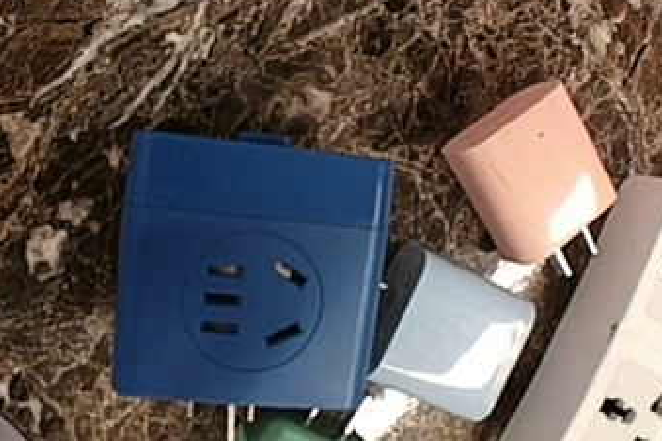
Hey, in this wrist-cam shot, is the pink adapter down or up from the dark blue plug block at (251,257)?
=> up
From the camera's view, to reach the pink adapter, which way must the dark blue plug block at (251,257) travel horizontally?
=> right
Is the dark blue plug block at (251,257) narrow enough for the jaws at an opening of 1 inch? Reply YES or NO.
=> NO
